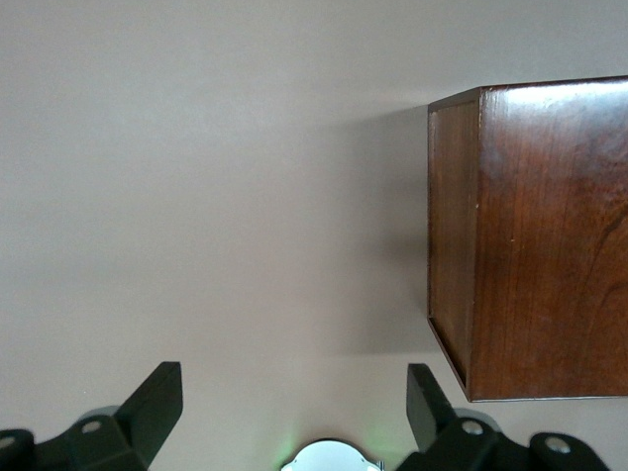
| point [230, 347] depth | 673 mm |
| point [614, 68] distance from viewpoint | 535 mm |
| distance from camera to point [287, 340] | 664 mm |
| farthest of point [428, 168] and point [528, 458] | point [428, 168] |
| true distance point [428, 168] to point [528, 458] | 522 mm |
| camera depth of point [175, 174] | 607 mm |
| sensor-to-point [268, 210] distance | 611 mm |
